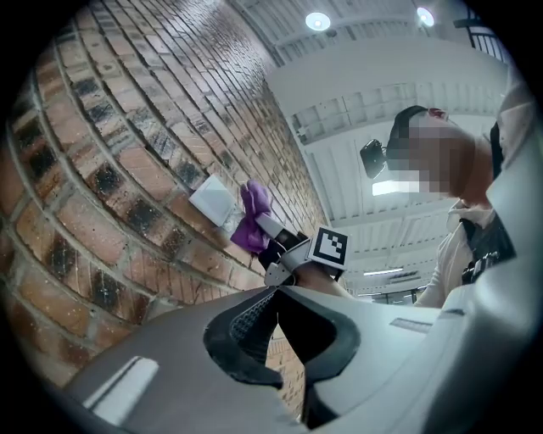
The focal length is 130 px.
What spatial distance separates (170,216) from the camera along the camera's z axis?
19.3 centimetres

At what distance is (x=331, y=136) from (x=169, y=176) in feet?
4.611

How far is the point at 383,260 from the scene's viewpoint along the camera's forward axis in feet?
6.863

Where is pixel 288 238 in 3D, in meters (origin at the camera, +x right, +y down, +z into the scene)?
(0.028, 0.039, 0.222)

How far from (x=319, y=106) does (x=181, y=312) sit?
5.277ft

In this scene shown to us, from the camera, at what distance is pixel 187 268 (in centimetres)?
20.0

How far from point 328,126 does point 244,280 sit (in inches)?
61.06

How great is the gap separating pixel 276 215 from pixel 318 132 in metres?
1.248

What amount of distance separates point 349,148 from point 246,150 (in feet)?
4.371

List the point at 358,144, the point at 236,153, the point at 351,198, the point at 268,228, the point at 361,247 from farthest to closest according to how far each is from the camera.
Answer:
the point at 361,247, the point at 351,198, the point at 358,144, the point at 236,153, the point at 268,228

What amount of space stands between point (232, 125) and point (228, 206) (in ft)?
0.944

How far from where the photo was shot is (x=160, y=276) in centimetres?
15.8

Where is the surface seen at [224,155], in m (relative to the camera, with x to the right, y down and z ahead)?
(-0.133, -0.170, 0.324)

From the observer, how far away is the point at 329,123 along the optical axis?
3.647ft

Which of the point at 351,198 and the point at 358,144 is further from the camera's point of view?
the point at 351,198

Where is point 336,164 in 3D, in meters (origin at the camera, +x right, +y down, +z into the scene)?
(0.758, -0.612, 1.364)

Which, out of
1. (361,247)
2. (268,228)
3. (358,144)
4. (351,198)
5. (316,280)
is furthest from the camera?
(361,247)

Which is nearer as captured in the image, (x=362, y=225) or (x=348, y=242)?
(x=348, y=242)

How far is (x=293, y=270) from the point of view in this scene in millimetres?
190

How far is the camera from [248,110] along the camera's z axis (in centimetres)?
45.9

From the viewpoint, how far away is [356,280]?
2.800 metres

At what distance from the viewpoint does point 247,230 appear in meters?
0.258

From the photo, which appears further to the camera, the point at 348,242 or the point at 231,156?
the point at 231,156
